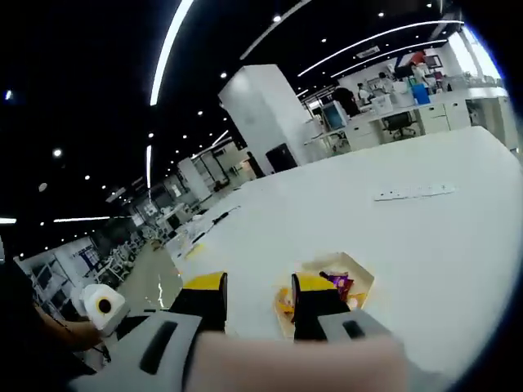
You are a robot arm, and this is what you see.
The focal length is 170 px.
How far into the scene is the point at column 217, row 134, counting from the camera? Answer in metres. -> Its depth is about 5.464 m.
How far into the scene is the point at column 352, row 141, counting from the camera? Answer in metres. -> Its depth is about 2.085 m.
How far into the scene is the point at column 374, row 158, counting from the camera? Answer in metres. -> Its depth is about 0.745 m.
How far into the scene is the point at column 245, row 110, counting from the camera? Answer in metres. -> Its depth is about 3.077 m.
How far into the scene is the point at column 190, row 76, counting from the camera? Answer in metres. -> Its depth is about 2.319 m.
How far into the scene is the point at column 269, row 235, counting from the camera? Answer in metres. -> Its depth is about 0.672 m.
